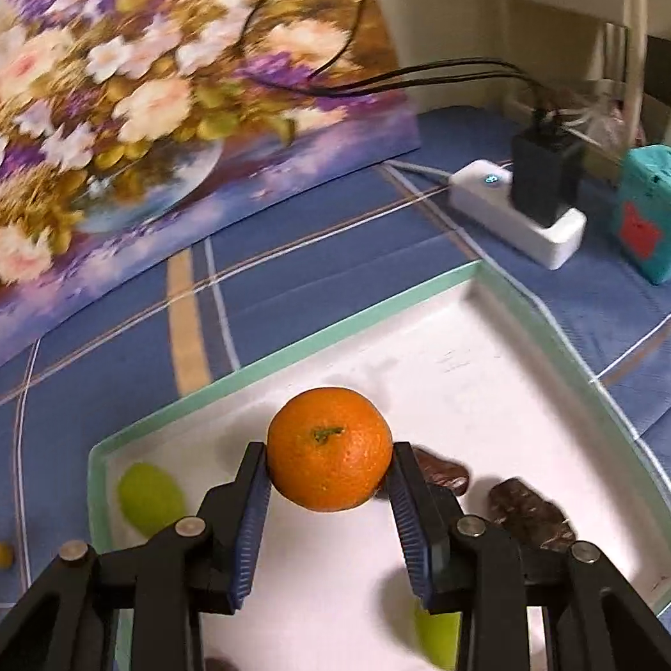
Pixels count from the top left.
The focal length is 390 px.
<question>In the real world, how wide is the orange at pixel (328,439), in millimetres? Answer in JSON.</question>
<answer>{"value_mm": 36}</answer>
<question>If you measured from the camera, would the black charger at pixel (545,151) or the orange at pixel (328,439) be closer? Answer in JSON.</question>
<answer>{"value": "orange"}</answer>
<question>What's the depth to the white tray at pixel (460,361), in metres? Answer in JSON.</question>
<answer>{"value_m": 0.230}</answer>
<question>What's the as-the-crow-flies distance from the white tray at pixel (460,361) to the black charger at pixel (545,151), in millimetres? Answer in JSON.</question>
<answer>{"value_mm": 149}</answer>
